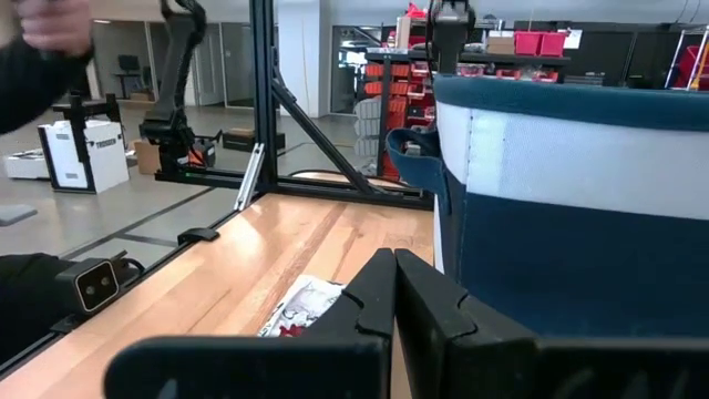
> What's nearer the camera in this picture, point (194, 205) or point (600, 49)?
point (194, 205)
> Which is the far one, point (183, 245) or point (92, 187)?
point (92, 187)
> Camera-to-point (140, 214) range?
approximately 2.54 m
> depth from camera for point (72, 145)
approximately 2.70 m
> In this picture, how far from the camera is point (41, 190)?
approximately 2.92 m
